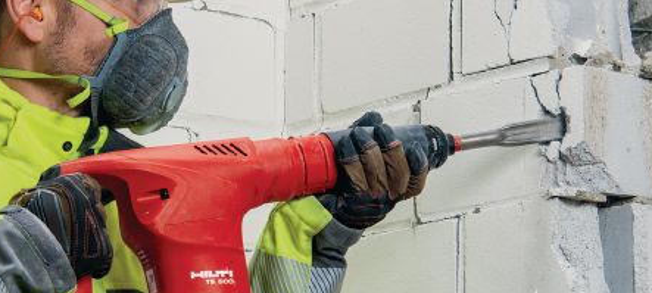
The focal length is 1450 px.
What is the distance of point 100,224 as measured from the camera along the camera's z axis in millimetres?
2073

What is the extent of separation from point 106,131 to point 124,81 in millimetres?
111

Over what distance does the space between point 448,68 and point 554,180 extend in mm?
353

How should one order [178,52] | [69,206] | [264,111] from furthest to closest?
1. [264,111]
2. [178,52]
3. [69,206]

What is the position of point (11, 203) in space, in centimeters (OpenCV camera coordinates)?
(-46, 8, 208)

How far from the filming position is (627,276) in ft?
8.25

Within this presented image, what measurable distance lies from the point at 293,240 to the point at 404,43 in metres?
0.59

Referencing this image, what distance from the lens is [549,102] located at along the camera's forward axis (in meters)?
2.54

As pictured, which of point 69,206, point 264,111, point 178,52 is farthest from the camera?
point 264,111

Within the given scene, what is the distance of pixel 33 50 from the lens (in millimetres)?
2445

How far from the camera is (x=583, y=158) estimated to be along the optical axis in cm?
252

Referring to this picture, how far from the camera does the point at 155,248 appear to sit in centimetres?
221

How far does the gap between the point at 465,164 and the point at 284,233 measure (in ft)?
1.34

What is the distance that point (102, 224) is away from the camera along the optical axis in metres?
2.08

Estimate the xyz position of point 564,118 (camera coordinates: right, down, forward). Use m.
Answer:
(0.41, -0.05, 2.52)

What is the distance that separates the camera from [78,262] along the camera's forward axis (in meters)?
2.06

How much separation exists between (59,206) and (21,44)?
530 mm

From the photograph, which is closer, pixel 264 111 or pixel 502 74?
pixel 502 74

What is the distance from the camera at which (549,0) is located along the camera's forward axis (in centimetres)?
260

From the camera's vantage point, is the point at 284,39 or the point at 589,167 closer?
the point at 589,167

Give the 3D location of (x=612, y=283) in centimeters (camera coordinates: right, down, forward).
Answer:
(50, 24, 254)

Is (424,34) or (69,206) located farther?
(424,34)

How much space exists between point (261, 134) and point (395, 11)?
424 mm
